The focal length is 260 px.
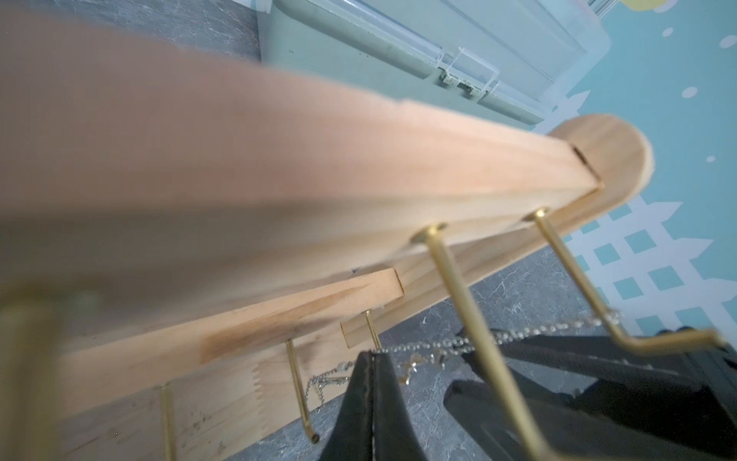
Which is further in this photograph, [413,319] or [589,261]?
[589,261]

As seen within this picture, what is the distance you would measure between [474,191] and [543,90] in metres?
0.46

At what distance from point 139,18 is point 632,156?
0.38m

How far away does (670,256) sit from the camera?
0.41 metres

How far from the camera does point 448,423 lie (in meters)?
0.21

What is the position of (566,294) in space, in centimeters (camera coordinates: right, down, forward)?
(31.2, 10.6, 41.2)

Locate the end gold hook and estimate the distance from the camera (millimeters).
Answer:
[578, 276], 59 millimeters

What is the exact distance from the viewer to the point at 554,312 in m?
0.37

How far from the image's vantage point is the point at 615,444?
0.08m

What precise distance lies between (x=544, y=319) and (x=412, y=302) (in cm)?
31.7

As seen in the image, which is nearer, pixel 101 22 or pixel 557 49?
pixel 101 22

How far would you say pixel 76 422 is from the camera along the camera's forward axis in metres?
0.11

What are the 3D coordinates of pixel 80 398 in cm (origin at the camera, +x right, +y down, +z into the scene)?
(-7.8, 4.4, 6.9)

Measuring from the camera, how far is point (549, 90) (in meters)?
0.39

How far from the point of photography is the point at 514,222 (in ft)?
0.21

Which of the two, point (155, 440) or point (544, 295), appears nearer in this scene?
point (155, 440)

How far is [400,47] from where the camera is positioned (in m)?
0.24

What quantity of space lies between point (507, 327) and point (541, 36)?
0.33 m

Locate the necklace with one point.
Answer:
[438,346]
